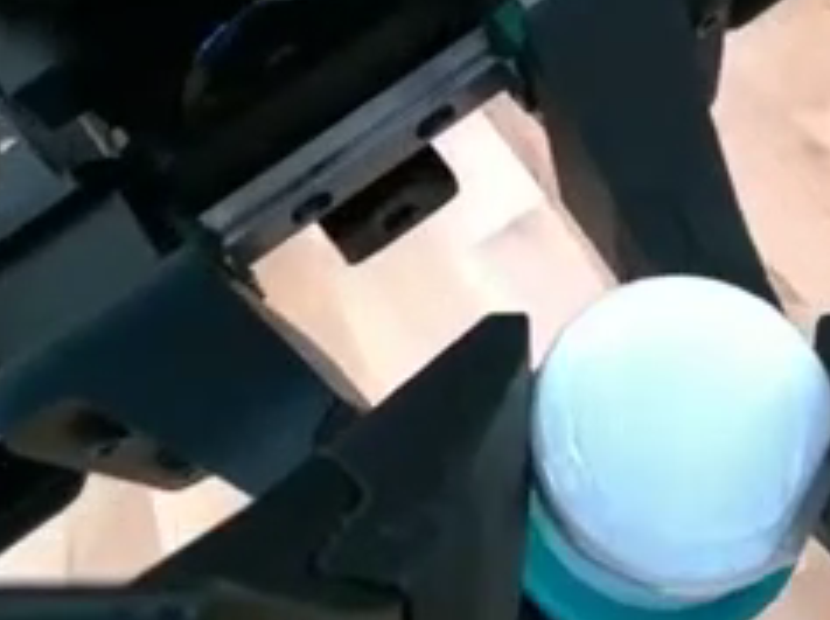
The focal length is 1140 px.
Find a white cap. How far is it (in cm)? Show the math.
Pixel: (688, 408)
Opposite edges: (616, 567), (752, 295)
Span in pixels = sqrt((752 - 616)^2 + (567 - 295)^2) = 304 px
Physical span ≈ 2.7 cm
Depth = focal length * physical span / span in pixels = 1140 * 2.7 / 304 = 10.1 cm
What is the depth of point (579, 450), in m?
0.10
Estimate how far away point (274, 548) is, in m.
0.06
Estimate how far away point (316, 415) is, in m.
0.13
